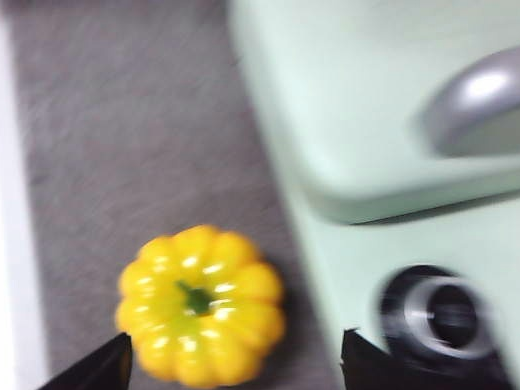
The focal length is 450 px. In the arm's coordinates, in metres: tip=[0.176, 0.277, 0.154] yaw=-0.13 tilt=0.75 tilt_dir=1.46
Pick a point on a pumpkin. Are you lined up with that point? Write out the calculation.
Pumpkin: pixel (200, 304)
Where the gripper would land if it went straight down: (237, 376)
Gap right in the image ≈ -0.018 m
Gap up in the image ≈ 0.032 m
Image right, in the arm's axes = (cos(yaw), sin(yaw)) = (cos(-0.13), sin(-0.13)) = (0.992, -0.130)
Image up, in the arm's axes = (-sin(yaw), cos(yaw)) = (0.130, 0.992)
Move = gap right × image right + gap up × image up = -0.018 × (0.992, -0.130) + 0.032 × (0.130, 0.992) = (-0.014, 0.034) m
Target = tip + move = (0.176, 0.277) + (-0.014, 0.034) = (0.162, 0.311) m
Length of the move = √((-0.014)² + 0.034²) = 0.037 m
Lined up (within 0.02 m)? 0.037 ≥ 0.02, so no
